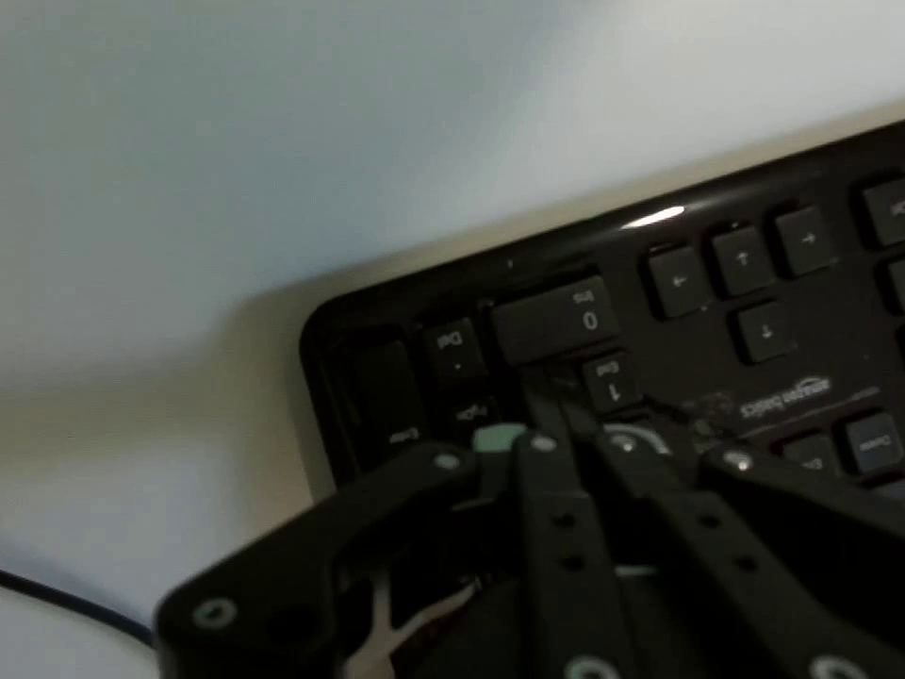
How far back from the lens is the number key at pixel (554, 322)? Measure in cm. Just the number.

18.4

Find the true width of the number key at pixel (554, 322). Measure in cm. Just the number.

1.7

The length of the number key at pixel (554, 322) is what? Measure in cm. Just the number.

3.2

